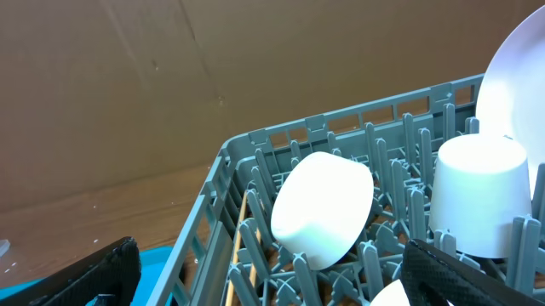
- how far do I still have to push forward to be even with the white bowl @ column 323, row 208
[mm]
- Roughly 116 mm.
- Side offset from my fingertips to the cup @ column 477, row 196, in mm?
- 157 mm right.
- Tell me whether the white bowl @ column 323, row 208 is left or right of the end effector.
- Right.
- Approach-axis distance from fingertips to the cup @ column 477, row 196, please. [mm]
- Roughly 105 mm.
